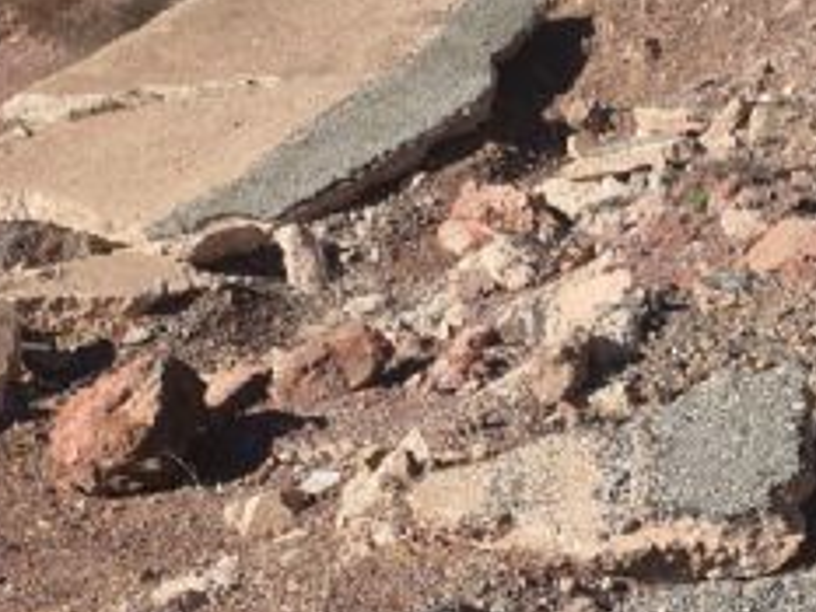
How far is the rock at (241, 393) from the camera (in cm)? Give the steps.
Edges: (204, 402), (272, 373)
Actual span ~ 32.3 cm
Span in the image = sqrt((272 - 204)**2 + (402 - 373)**2) = 74 px
Focal length ~ 1780 px
Depth = focal length * actual span / span in the image = 1780 * 32.3 / 74 = 776.9 cm
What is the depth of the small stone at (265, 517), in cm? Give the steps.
Edges: (225, 527), (299, 506)
Actual span ~ 28.8 cm
Span in the image = sqrt((299 - 225)**2 + (527 - 506)**2) = 77 px
Depth = focal length * actual span / span in the image = 1780 * 28.8 / 77 = 665.8 cm
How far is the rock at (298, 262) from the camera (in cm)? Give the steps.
Edges: (291, 222), (312, 293)
Actual span ~ 37.4 cm
Span in the image = sqrt((312 - 291)**2 + (293 - 222)**2) = 74 px
Depth = focal length * actual span / span in the image = 1780 * 37.4 / 74 = 899.6 cm
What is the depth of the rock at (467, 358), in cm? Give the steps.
Edges: (493, 326), (433, 390)
Actual span ~ 36.9 cm
Span in the image = sqrt((493 - 433)**2 + (390 - 326)**2) = 88 px
Depth = focal length * actual span / span in the image = 1780 * 36.9 / 88 = 746.4 cm
